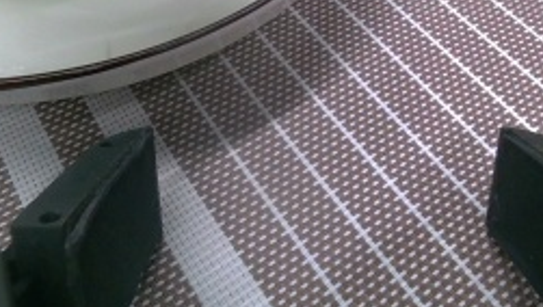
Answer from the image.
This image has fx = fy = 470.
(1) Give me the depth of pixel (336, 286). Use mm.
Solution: About 98 mm
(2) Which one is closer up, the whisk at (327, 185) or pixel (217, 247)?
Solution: Not in view
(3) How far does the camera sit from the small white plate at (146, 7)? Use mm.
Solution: About 126 mm
